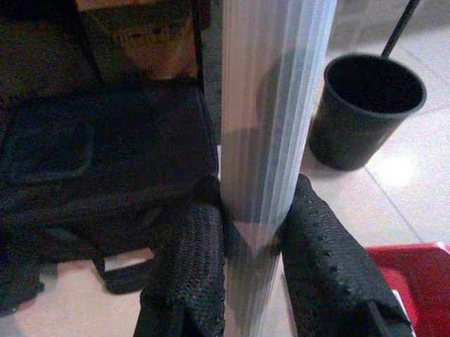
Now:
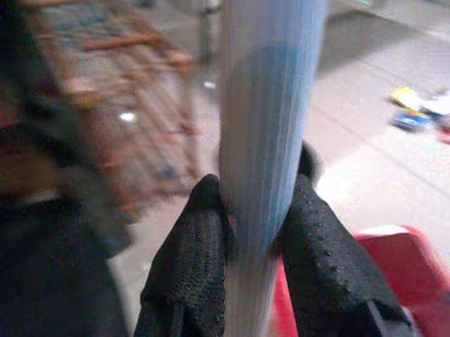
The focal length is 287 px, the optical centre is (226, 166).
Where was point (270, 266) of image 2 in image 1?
on the gripper
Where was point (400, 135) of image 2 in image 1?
out of view
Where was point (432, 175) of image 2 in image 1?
out of view
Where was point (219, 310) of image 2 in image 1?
on the gripper
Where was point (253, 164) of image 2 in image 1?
moved
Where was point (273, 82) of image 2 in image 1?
moved
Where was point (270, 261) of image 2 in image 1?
on the gripper
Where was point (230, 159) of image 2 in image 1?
on the gripper
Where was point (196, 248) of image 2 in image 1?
on the gripper
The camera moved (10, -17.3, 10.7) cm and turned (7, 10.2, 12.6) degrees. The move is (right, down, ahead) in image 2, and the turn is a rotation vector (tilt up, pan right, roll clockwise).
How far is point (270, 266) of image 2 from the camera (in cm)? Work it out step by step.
In image 1: it moves with the camera, so can't triangulate
Depth: about 9.1 cm
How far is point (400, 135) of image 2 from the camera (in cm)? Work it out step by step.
In image 1: out of view, so can't triangulate
Depth: about 116.2 cm
